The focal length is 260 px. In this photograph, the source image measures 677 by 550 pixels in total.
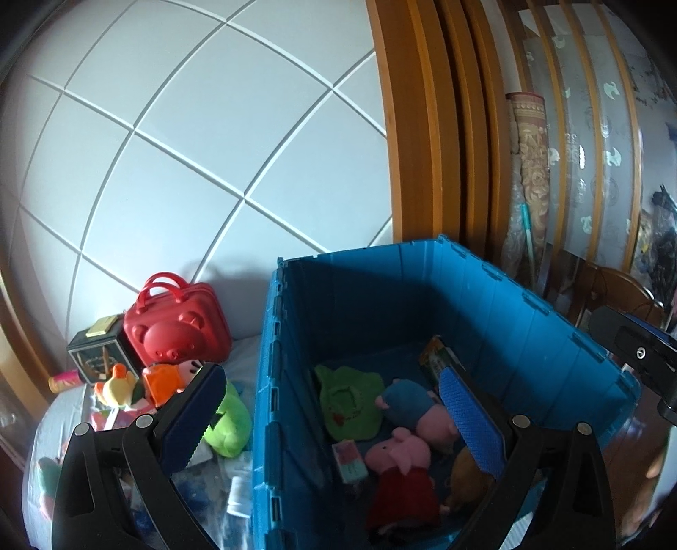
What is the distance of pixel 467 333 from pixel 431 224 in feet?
1.33

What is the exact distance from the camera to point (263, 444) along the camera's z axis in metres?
0.18

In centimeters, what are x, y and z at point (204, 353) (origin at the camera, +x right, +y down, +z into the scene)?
(-35.8, 17.6, 64.3)

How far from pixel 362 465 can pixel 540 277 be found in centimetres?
128.2

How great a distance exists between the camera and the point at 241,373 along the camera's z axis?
67.3 centimetres

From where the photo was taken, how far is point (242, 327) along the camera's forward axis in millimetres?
836

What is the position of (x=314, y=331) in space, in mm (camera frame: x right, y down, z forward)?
(-49, 106, 648)

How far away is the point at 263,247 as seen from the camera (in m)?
0.75

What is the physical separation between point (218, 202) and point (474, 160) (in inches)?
31.11

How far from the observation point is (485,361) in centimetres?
43.6

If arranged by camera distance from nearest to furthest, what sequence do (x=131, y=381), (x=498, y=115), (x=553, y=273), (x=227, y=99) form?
(x=131, y=381), (x=227, y=99), (x=498, y=115), (x=553, y=273)

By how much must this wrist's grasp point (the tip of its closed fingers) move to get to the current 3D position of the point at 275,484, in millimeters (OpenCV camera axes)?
(-42, 106, 17)

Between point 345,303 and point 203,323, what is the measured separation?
36.9 centimetres

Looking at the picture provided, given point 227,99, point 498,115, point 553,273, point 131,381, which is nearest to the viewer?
point 131,381

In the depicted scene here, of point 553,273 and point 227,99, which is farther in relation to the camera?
point 553,273

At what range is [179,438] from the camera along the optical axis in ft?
0.21

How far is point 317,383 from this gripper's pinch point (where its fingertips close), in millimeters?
418

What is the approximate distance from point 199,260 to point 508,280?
30.42 inches

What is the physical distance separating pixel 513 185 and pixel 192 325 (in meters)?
1.20

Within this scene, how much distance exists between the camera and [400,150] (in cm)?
63.8

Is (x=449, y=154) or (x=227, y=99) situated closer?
(x=227, y=99)

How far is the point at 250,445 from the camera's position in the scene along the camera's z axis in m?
0.46

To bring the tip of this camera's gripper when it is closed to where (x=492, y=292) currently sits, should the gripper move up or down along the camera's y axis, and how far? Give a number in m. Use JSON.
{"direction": "up", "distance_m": 0.029}

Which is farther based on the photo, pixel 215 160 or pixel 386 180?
pixel 386 180

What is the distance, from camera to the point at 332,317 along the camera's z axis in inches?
25.22

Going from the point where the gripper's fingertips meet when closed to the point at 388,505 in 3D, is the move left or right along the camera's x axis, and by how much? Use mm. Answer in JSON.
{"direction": "right", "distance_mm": 77}

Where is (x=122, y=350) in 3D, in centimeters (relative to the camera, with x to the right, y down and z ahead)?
(-64.1, 18.5, 58.6)
